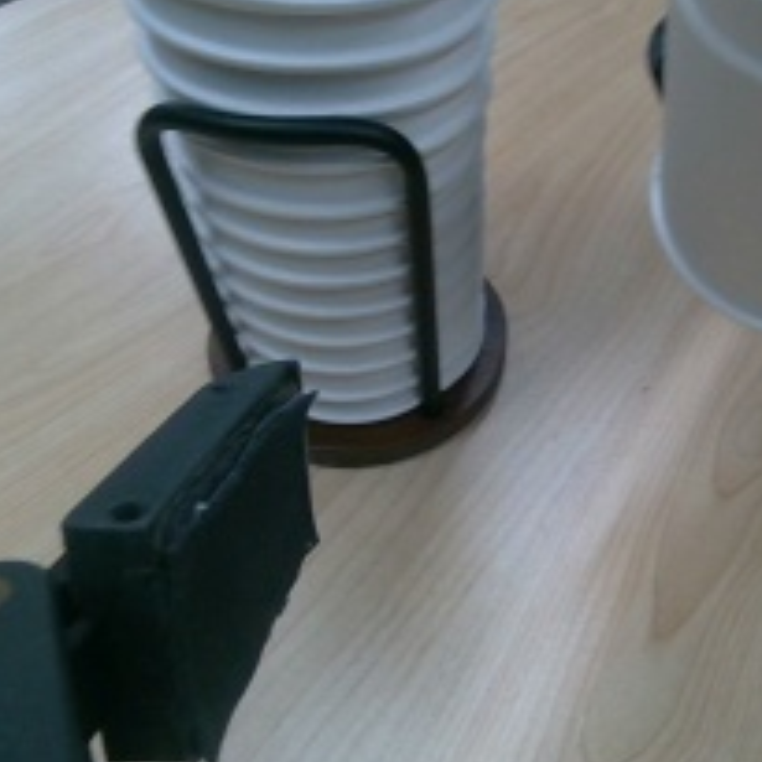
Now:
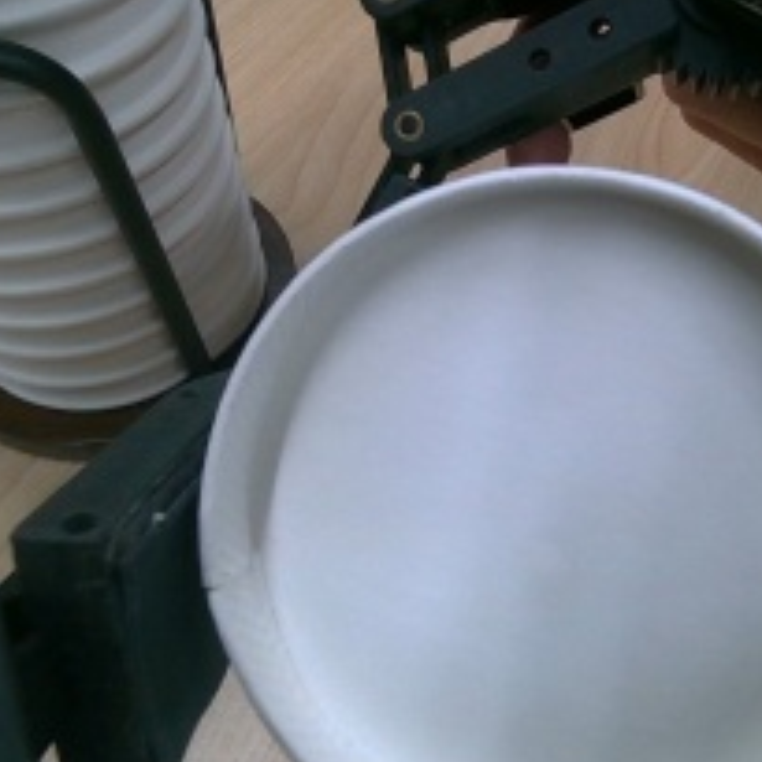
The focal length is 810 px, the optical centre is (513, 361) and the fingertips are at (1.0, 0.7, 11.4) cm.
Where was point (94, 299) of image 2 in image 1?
[371, 327]
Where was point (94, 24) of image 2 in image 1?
[432, 114]
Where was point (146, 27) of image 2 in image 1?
[461, 119]
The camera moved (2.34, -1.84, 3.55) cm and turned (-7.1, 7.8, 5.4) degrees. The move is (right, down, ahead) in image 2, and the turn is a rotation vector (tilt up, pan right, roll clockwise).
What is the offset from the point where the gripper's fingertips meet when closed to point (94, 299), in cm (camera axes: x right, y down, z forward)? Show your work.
Match in image 1: (371, 327)
Lens distortion: small
Corrected for the turn = (371, 327) rotated by (7.1, -7.8, -5.4) degrees = (244, 242)
Shift in x = 244 - 94 = 150 px
Pixels from centre = 244 - 513 = -269 px
Depth = (focal length * move right - pixels from centre * move ahead) / shift = (810 * 2.34 - (-269) * 3.55) / 150 = (1895.4 - (-954.95)) / 150 = 2850.35 / 150 = 19.0 cm
Right of the camera = (x - centre x) * depth / focal length = (94 - 513) * 19.0 / 810 = -9.8 cm
Down from the camera = (y - centre y) * depth / focal length = (299 - 361) * 19.0 / 810 = -1.5 cm
From the fingertips = (right, down, depth) - fingertips = (-9.8, -1.5, 19.0) - (1.0, 0.7, 11.4) = (-10.8, -2.2, 7.6) cm
Would closing now pinch that exact spot? no
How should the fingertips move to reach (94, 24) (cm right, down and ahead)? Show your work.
Match in image 1: (432, 114)
Lens distortion: small
Corrected for the turn = (432, 114) rotated by (7.1, -7.8, -5.4) degrees = (282, 6)
Shift in x = 282 - 94 = 188 px
Pixels from centre = 282 - 513 = -231 px
Depth = (focal length * move right - pixels from centre * move ahead) / shift = (810 * 2.34 - (-231) * 3.55) / 188 = (1895.4 - (-820.05)) / 188 = 2715.45 / 188 = 14.4 cm
Right of the camera = (x - centre x) * depth / focal length = (94 - 513) * 14.4 / 810 = -7.4 cm
Down from the camera = (y - centre y) * depth / focal length = (24 - 361) * 14.4 / 810 = -6.0 cm
From the fingertips = (right, down, depth) - fingertips = (-7.4, -6.0, 14.4) - (1.0, 0.7, 11.4) = (-8.4, -6.7, 3.0) cm
Would closing now pinch that exact spot? no
